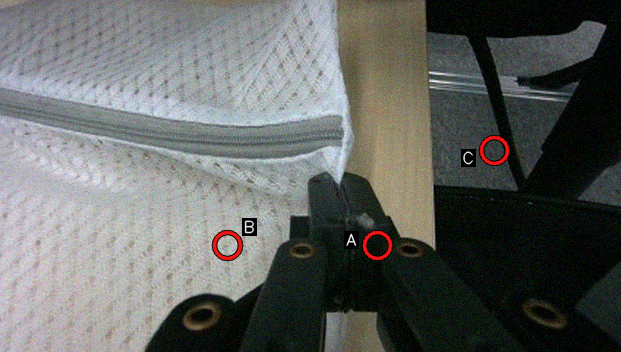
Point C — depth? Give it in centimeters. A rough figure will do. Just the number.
104
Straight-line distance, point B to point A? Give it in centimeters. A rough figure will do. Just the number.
5
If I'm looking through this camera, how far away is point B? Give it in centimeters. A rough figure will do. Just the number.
10
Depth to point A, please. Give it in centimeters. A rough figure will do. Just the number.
8
